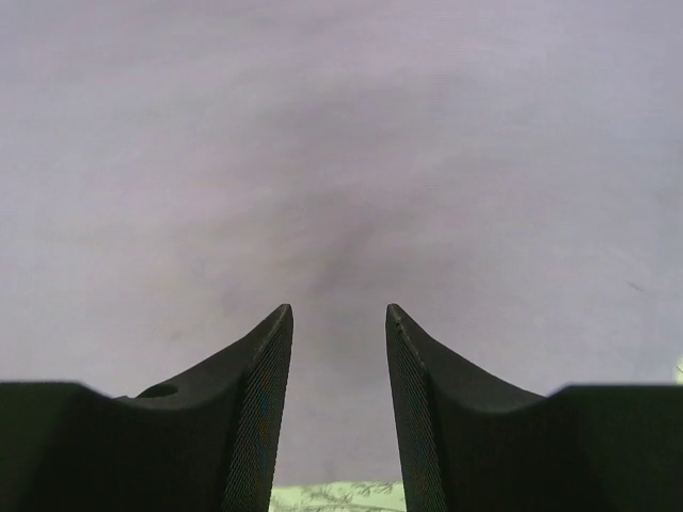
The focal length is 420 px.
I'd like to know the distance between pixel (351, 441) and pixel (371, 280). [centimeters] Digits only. 10.5
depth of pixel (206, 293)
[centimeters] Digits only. 21.4
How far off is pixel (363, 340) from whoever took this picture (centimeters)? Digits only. 21.9
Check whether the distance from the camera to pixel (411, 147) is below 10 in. Yes
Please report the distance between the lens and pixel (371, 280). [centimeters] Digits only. 20.6
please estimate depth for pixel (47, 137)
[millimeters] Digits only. 189
